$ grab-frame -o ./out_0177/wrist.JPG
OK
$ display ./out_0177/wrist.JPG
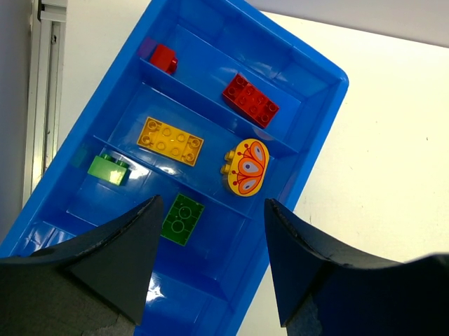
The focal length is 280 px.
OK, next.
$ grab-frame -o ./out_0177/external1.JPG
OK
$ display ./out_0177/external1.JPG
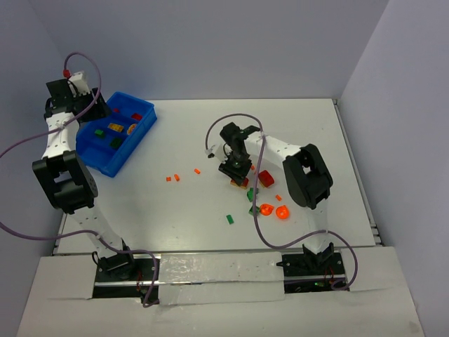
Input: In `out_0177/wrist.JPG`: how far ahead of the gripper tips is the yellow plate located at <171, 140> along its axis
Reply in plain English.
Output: The axial distance from the jaws to the yellow plate located at <171, 140> is 12.6 centimetres.
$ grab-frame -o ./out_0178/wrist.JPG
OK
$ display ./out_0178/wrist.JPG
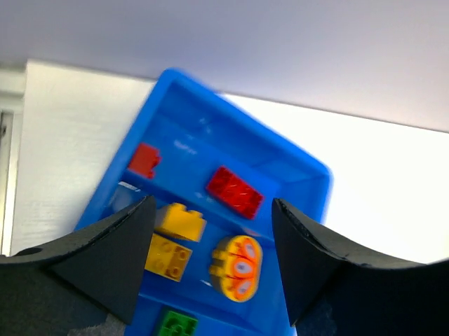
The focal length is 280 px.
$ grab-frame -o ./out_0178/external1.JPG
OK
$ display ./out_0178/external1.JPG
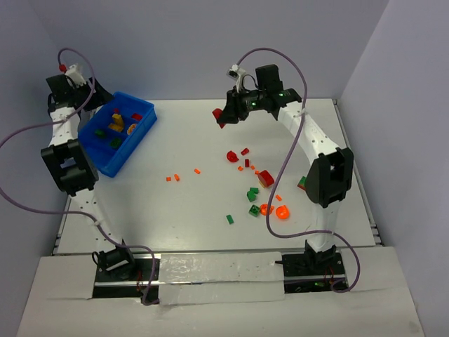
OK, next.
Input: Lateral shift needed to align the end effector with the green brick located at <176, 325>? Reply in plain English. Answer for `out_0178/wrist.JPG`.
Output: With respect to the gripper tips, the lateral displacement of the green brick located at <176, 325> is 3.7 centimetres left.
